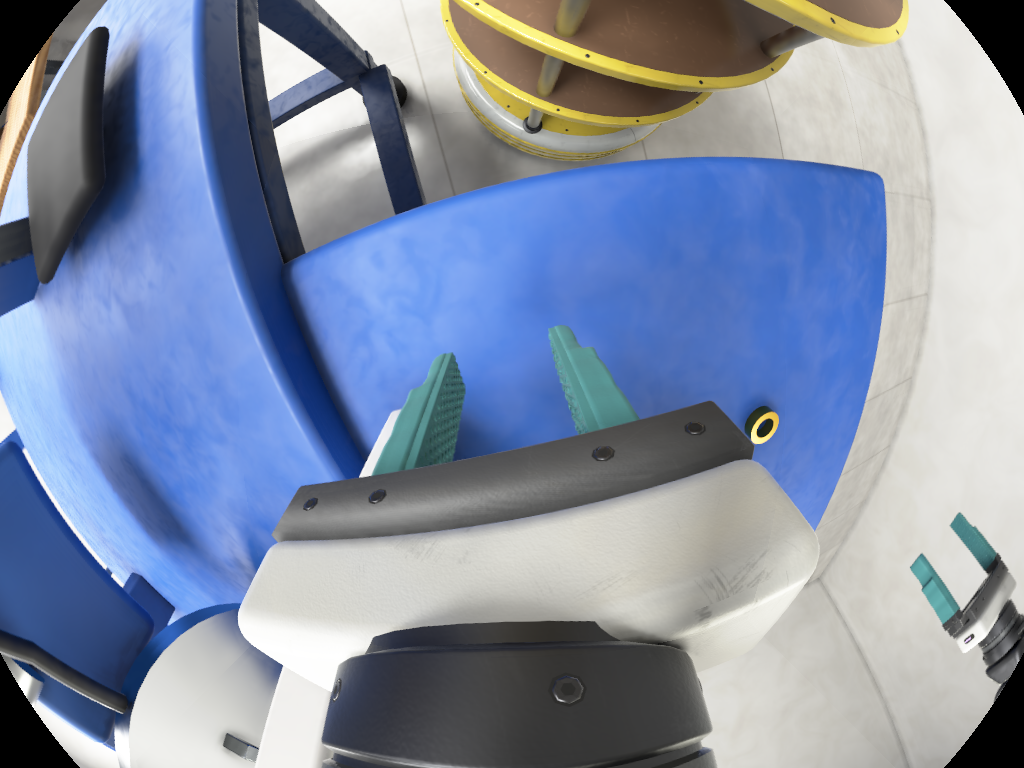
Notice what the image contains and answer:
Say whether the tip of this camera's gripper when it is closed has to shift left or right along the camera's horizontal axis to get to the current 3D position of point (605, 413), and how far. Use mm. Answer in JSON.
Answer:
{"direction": "right", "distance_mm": 30}

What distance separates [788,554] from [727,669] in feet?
12.591

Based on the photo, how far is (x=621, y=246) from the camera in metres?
0.248

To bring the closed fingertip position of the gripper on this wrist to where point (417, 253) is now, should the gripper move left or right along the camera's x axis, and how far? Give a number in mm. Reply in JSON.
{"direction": "left", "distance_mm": 69}

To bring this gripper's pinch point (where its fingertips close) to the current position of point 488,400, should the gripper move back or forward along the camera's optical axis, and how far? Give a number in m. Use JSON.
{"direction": "forward", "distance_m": 0.120}

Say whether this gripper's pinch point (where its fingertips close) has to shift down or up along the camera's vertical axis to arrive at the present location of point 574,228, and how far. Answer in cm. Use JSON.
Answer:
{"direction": "up", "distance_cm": 10.4}

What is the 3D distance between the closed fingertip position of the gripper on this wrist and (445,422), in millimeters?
59

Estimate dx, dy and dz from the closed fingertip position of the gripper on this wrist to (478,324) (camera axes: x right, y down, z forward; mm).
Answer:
(-23, -35, 89)

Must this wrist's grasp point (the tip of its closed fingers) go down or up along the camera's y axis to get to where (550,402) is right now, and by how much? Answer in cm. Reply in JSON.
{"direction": "down", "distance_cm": 2.9}

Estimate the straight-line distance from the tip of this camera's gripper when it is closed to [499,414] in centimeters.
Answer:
13.3

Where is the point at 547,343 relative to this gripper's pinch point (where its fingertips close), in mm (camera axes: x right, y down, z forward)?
(33, -20, 97)

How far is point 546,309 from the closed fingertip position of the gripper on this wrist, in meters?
0.101

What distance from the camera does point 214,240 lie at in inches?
7.16

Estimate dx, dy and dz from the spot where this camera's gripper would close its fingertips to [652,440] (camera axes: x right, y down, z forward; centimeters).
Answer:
(3.2, 2.4, -11.8)

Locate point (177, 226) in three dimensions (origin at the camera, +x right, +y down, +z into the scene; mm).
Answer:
(-276, -130, 171)

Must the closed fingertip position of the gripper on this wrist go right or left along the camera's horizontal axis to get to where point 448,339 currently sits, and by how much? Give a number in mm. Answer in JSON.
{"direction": "left", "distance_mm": 48}

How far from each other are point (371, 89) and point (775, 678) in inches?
177.06

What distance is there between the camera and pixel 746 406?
1.041 ft

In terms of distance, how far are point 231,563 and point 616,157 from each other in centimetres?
131.9

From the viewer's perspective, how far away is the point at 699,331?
280 millimetres
